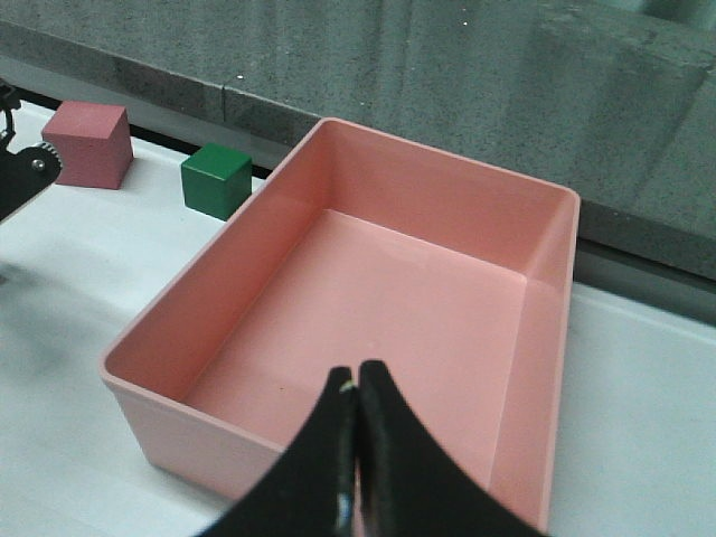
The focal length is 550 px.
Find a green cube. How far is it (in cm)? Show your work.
Position in the image: (217, 172)
Edge pixels: (205, 212), (226, 147)
Span in the image = sqrt((226 - 205)^2 + (212 - 147)^2) = 68 px
Physical span: about 6.6 cm
Depth = focal length * physical span / span in the image = 550 * 6.6 / 68 = 53.4 cm
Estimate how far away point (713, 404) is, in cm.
45.1
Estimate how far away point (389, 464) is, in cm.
7.6
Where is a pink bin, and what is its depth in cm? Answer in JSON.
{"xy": [418, 257], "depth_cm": 52.7}
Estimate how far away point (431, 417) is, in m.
0.399
